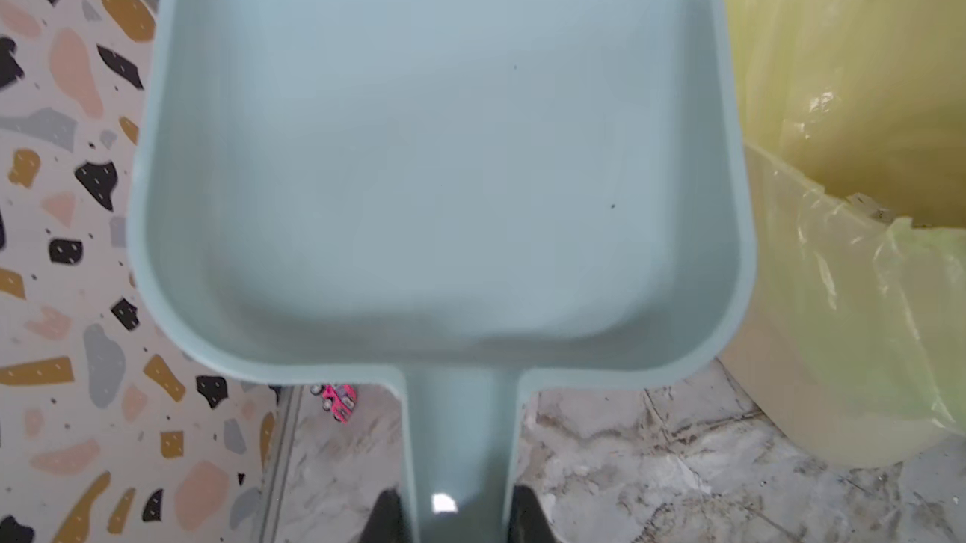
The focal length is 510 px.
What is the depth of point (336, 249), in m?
0.116
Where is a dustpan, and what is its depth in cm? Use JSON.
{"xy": [441, 194], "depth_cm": 12.0}
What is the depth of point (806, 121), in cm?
35.6
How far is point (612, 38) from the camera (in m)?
0.130
